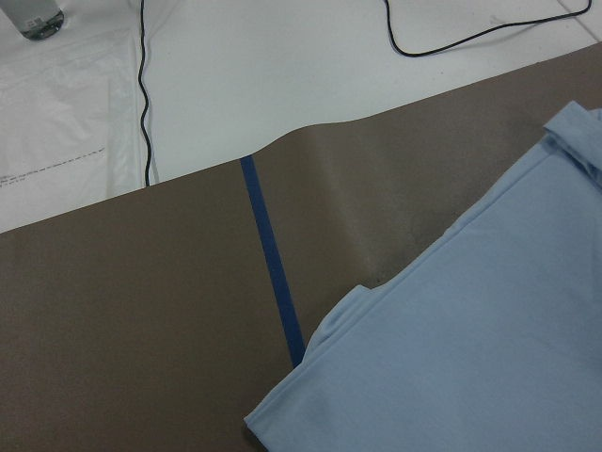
Prompt: In terms of depth, which comes first from the camera: the point at x=495, y=101 or the point at x=153, y=33?
Response: The point at x=495, y=101, I think.

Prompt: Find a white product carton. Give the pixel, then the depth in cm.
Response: The camera can't see the white product carton from here.

Prompt: Which is the more distant of the point at x=353, y=373 and the white bench at x=282, y=75?
Response: The white bench at x=282, y=75, I'd say.

Prompt: So is the point at x=561, y=309 further from the camera than 20cm, would you say? Write 1 for yes and 0 for no.
Response: 1

